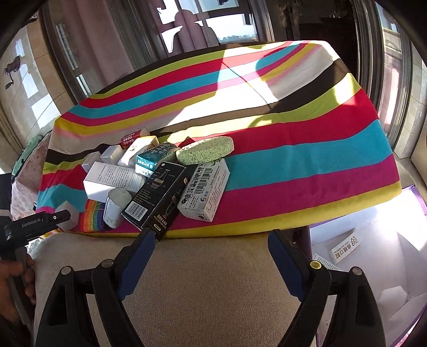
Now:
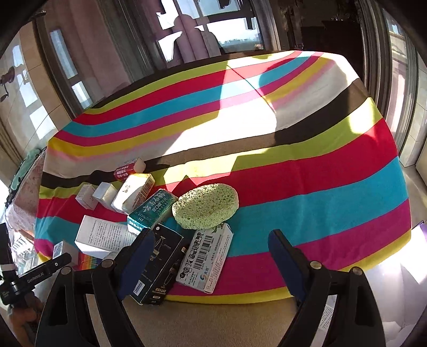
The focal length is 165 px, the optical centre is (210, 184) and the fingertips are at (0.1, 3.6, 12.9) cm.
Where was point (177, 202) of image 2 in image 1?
[180, 149]
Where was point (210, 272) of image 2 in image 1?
[210, 195]
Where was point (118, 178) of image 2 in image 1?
[124, 145]
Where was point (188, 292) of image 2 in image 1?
[187, 225]
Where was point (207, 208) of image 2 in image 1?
[207, 147]
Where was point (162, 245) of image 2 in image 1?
[167, 175]
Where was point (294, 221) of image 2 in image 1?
[283, 163]
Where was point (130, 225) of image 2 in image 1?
[138, 165]
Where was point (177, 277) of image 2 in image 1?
[178, 204]
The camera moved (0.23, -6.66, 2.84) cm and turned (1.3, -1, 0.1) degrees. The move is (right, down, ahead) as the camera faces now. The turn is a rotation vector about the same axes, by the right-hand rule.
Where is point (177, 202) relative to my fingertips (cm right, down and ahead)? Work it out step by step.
Match in image 1: (180, 149)
Lens distortion: small
Without the rotation = (180, 149) rotated by (-1.3, 1, -0.1) degrees = (183, 153)
Disparity in y = 153 - 202 = -49 px
Pixels from centre = 153 - 184 = -31 px
Depth = (focal length * move down - pixels from centre * move ahead) / disparity = (165 * (-6.66) - (-31) * 2.84) / (-49) = (-1098.9 - (-88.04)) / (-49) = -1010.86 / (-49) = 20.6 cm
Right of the camera = (x - centre x) * depth / focal length = (177 - 210) * 20.6 / 165 = -4.1 cm
Down from the camera = (y - centre y) * depth / focal length = (202 - 184) * 20.6 / 165 = 2.2 cm
From the fingertips = (right, down, depth) - fingertips = (-4.1, 2.2, 20.6) - (0.1, 3.6, 12.9) = (-4.2, -1.4, 7.7) cm
Would the fingertips close on that exact spot? no
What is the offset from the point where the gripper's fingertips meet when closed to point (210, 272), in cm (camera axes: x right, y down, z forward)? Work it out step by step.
Match in image 1: (210, 195)
Lens distortion: too large to triangulate
Depth by eye ~ 13.7 cm
Right of the camera ~ 0.0 cm
Down from the camera ~ 8.1 cm
From the fingertips = (right, down, depth) - fingertips = (0.0, 8.1, 13.7) - (0.1, 3.6, 12.9) = (-0.1, 4.5, 0.8) cm
Would the fingertips close on that exact spot? no
